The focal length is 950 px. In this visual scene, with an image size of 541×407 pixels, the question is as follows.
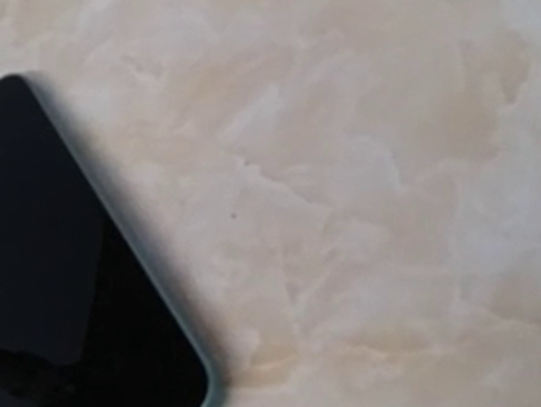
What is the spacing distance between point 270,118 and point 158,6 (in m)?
0.065

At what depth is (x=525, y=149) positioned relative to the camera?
0.846 feet

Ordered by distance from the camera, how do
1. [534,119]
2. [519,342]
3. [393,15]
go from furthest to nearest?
[393,15], [534,119], [519,342]

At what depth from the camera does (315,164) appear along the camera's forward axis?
279 millimetres

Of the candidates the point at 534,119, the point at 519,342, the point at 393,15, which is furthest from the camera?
the point at 393,15

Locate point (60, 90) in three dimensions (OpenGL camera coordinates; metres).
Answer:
(-0.073, 0.040, -0.325)

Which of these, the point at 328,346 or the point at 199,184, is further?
the point at 199,184

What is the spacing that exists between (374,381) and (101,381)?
78mm

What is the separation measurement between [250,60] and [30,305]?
0.104 m

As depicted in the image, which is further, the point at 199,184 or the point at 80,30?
the point at 80,30

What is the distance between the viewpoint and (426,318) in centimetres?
25.0

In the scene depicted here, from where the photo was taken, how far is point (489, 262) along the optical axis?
25.0 cm

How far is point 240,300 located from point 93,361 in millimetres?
46

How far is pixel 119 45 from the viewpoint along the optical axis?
0.323 metres

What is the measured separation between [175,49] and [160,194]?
0.172 feet

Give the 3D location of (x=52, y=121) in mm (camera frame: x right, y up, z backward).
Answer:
(-72, 27, -308)

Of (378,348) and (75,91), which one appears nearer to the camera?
(378,348)

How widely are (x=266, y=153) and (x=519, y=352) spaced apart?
96 mm

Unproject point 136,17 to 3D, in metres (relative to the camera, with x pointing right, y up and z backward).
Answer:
(-0.046, 0.065, -0.325)

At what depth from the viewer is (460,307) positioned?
0.815 feet

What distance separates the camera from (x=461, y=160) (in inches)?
10.36

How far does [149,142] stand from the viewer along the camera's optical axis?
303 mm

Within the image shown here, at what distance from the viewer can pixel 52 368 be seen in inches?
10.79
